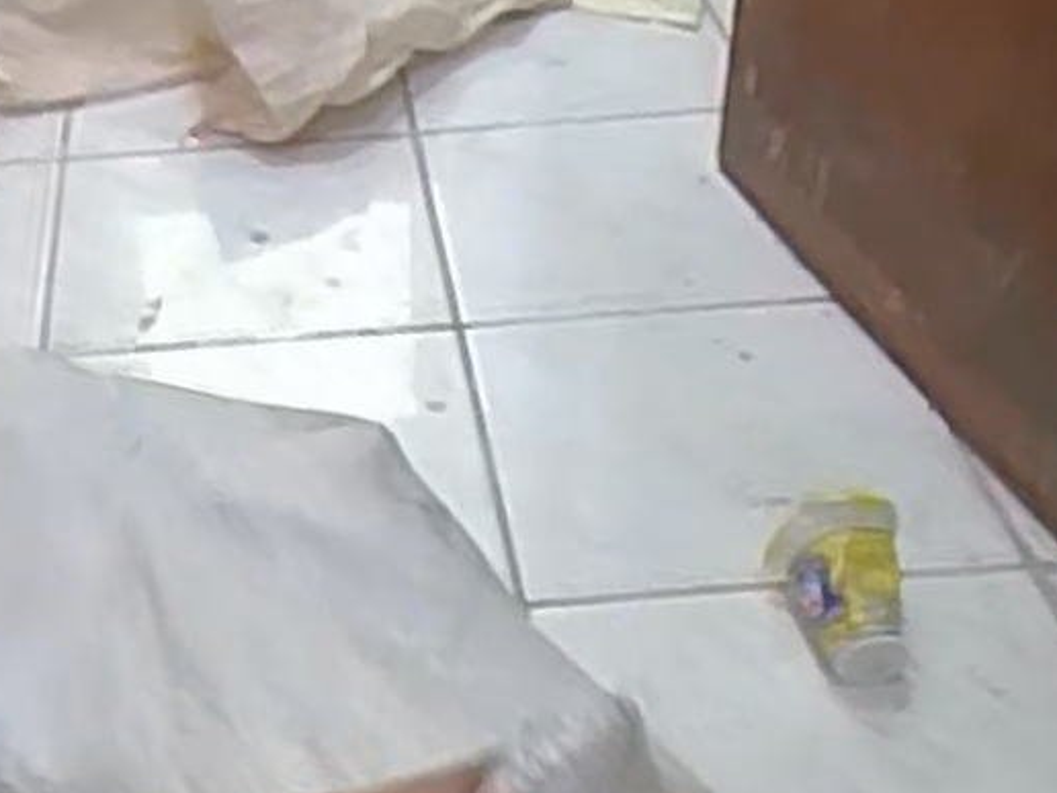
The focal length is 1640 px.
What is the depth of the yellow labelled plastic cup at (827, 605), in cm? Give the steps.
Endpoints: (849, 492), (849, 691)
True span ≈ 11.0 cm
Span in pixels = 691 - 492 = 199 px
Distance from the camera = focal length · true span / span in pixels = 1640 · 11.0 / 199 = 90.7 cm
